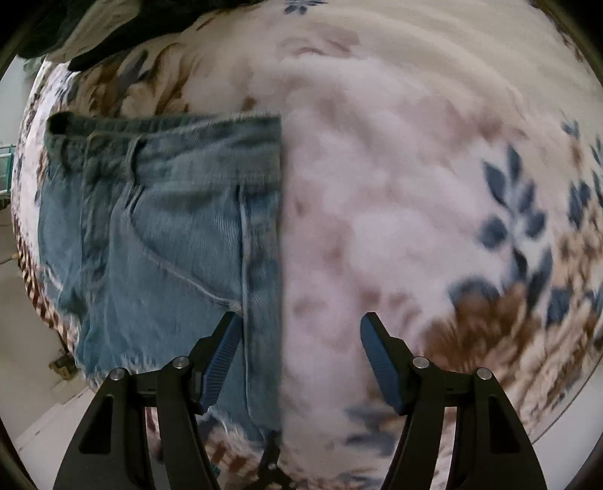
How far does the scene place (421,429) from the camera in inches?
1.71

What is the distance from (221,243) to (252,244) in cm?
1.8

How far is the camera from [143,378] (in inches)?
2.48

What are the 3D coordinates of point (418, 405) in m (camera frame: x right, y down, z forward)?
(0.035, 0.044, 0.051)

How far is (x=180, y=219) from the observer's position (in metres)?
0.125

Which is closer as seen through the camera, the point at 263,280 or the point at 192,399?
the point at 192,399

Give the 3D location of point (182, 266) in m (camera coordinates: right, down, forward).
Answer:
(-0.069, 0.006, 0.128)

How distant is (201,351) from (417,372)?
0.257ft

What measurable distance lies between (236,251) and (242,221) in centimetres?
1.7

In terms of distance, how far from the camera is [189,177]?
11.9 cm

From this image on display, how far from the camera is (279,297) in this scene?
126 mm

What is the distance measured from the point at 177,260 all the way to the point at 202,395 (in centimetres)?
9.0

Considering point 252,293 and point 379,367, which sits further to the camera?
point 252,293

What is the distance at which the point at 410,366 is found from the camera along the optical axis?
0.221 ft

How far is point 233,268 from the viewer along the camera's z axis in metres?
0.125

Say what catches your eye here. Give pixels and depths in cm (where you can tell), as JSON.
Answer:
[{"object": "blanket", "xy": [414, 188]}, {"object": "shorts", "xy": [169, 241], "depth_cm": 12.7}]

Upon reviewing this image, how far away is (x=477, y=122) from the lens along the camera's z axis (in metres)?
0.069

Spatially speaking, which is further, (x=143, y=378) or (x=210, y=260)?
(x=210, y=260)
